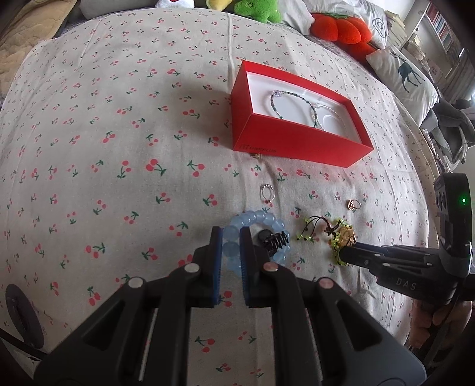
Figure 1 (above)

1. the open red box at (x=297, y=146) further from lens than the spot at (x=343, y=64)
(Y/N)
N
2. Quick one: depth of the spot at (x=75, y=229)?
About 4.4 inches
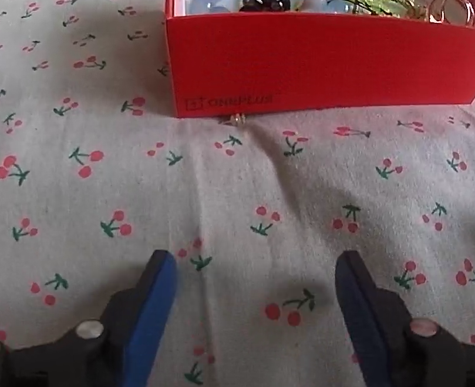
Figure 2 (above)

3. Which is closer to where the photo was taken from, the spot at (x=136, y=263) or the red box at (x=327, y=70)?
The spot at (x=136, y=263)
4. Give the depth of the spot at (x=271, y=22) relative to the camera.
About 5.0 inches
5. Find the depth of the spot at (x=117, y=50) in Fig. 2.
About 7.3 inches
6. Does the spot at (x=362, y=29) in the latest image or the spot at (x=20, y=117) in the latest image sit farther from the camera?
The spot at (x=20, y=117) in the latest image
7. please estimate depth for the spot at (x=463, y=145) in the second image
About 6.2 inches
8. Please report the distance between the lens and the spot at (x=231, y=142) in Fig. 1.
About 7.5 inches
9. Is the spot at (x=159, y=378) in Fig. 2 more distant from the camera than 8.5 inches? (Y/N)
N
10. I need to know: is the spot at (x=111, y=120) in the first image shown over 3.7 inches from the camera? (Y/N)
Y
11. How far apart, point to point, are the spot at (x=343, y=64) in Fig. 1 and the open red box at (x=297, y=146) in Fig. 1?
About 18.1 inches
